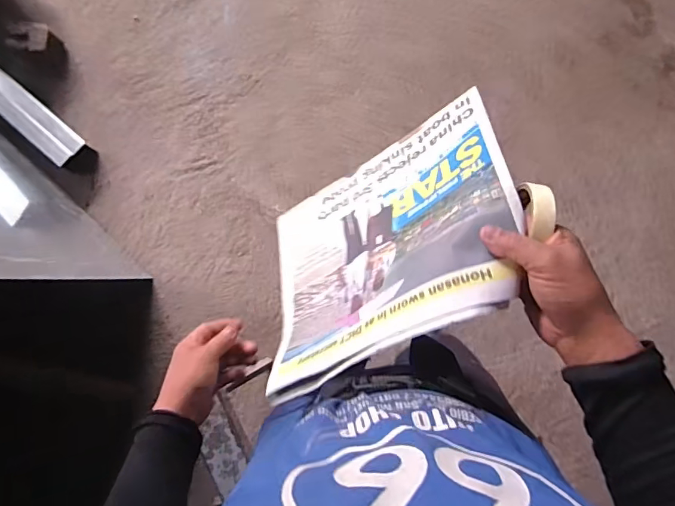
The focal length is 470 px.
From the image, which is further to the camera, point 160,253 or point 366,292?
point 160,253

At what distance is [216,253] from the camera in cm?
144.4

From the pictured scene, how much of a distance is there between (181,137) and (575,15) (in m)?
1.307

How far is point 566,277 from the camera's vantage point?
363 mm

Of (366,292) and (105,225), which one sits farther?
(105,225)

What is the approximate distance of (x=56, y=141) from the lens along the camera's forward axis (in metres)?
1.459

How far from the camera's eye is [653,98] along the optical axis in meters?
1.427

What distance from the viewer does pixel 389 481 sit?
239 millimetres

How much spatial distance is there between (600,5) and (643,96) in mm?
324

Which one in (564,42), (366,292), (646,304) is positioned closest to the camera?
(366,292)

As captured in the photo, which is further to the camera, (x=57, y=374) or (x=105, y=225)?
(x=105, y=225)

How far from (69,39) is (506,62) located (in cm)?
144.5

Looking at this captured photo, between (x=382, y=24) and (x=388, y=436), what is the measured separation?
1.492m

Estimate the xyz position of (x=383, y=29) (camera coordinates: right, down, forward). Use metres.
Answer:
(0.147, -0.722, 1.512)

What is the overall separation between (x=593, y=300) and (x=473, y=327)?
1.018 meters

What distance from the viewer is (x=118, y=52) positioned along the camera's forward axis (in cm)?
157.1

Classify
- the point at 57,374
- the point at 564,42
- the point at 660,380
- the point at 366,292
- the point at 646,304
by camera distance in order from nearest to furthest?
the point at 660,380
the point at 366,292
the point at 57,374
the point at 646,304
the point at 564,42

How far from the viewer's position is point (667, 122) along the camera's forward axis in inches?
55.86

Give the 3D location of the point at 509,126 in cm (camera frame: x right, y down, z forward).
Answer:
(52.4, -38.5, 143.0)

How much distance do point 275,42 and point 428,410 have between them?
1.451 m

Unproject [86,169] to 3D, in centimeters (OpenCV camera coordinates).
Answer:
(-79.6, -26.4, 148.5)

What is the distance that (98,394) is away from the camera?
1183 millimetres

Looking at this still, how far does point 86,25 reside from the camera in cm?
158.8
